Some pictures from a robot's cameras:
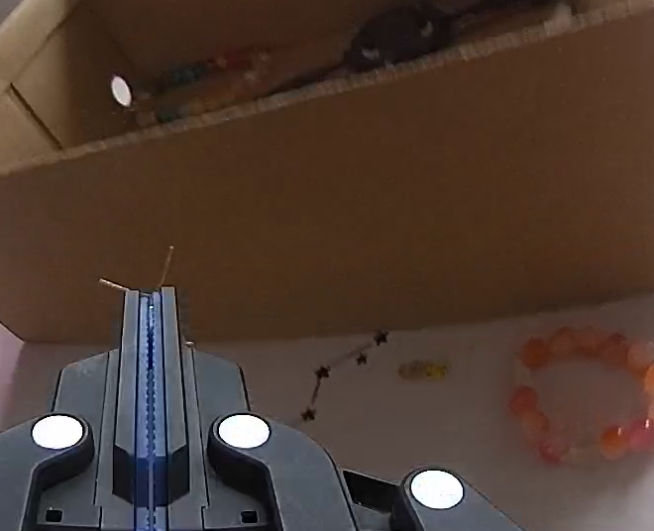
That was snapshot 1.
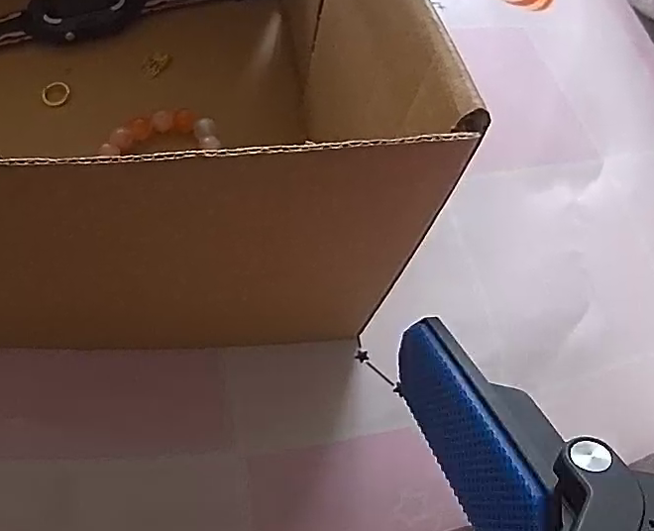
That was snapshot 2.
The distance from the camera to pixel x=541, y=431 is 0.090 meters.
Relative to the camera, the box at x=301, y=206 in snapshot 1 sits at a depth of 0.196 meters.
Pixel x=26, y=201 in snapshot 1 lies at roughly 0.207 meters from the camera.
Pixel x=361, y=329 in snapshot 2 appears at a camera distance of 0.213 meters.
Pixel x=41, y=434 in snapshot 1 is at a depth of 0.077 meters.
